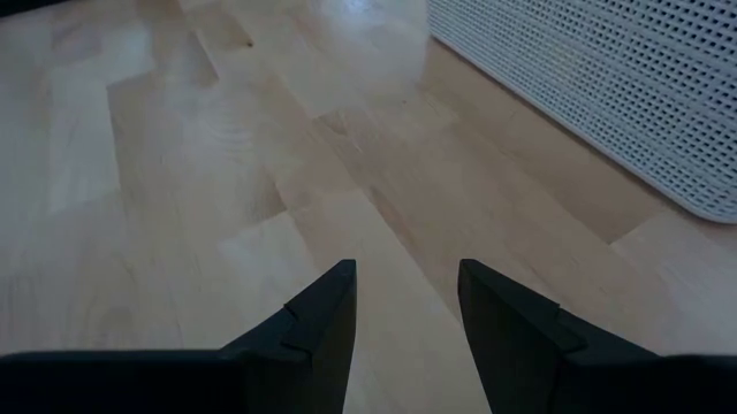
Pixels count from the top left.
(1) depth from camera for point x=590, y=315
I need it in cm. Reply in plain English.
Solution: That's 16.4 cm.
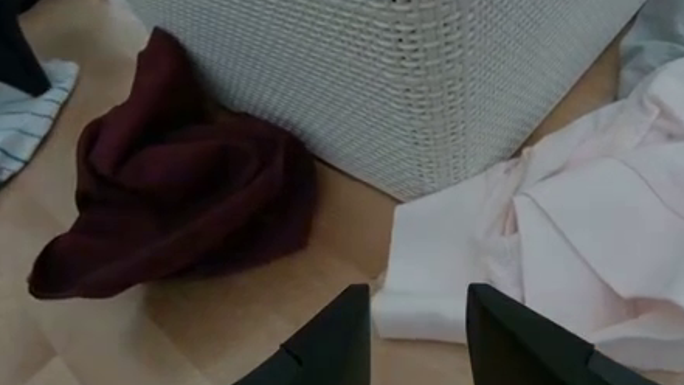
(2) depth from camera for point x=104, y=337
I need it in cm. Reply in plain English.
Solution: That's 26.6 cm.
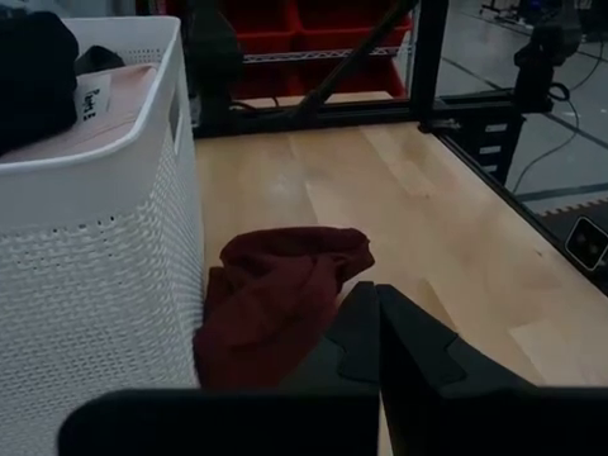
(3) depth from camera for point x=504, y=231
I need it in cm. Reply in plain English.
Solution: That's 46.6 cm.
